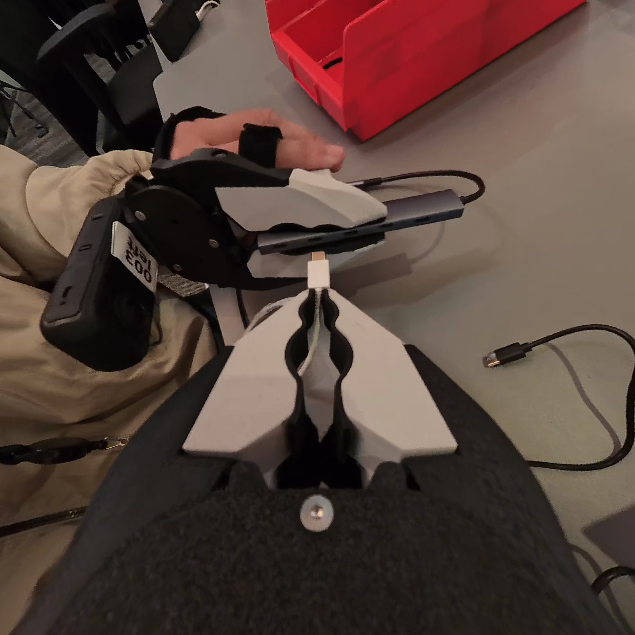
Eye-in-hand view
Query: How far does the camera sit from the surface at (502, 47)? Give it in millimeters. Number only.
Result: 284
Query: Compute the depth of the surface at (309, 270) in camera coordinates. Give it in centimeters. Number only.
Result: 15.5
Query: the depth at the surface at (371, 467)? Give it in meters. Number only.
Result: 0.071
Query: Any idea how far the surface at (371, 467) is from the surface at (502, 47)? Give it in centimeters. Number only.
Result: 41.7
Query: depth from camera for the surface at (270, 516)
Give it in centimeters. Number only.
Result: 4.9
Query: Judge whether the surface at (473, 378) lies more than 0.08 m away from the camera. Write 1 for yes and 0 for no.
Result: 1
